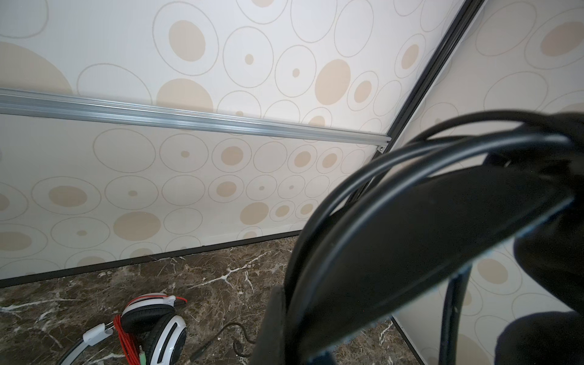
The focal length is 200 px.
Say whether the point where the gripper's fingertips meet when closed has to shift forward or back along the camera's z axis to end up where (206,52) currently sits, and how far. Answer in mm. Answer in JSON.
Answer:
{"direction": "forward", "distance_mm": 287}

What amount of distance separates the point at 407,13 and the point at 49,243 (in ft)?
3.272

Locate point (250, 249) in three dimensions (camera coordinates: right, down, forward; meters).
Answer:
(-0.136, 0.222, 0.719)

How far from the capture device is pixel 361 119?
2.116 ft

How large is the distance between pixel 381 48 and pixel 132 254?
871 millimetres

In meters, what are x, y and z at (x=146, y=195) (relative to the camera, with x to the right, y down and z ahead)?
(-0.358, 0.031, 0.513)

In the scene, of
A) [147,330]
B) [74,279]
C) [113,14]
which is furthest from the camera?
[74,279]

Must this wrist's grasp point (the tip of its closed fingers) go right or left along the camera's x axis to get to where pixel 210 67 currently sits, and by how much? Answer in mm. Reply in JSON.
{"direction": "left", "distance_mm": 153}

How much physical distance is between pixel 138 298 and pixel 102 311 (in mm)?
123

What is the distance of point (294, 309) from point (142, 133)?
488 millimetres

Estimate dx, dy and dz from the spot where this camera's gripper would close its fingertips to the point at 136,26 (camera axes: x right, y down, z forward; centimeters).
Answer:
(-24.2, -28.1, 22.9)

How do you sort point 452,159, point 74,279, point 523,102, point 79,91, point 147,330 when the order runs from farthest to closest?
point 74,279 > point 523,102 > point 147,330 > point 79,91 > point 452,159

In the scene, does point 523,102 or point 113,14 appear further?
point 523,102

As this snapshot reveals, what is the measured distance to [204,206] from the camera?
61.2 cm

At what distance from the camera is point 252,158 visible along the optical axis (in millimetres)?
573

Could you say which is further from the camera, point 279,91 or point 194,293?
point 194,293

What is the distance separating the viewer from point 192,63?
38.3 centimetres

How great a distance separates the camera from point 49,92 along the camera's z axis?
1.078 feet

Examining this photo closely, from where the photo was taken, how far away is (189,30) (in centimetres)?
35.3

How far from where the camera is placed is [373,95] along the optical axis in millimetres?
608

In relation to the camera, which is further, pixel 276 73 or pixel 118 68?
pixel 276 73

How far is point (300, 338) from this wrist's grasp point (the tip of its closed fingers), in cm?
3.2

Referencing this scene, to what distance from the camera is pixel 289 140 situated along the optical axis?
23.02 inches

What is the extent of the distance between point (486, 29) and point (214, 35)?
67.1cm

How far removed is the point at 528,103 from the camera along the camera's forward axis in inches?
18.27

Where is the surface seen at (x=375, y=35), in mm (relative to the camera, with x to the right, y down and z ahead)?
(210, -334, 497)

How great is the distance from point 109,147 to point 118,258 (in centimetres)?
34.0
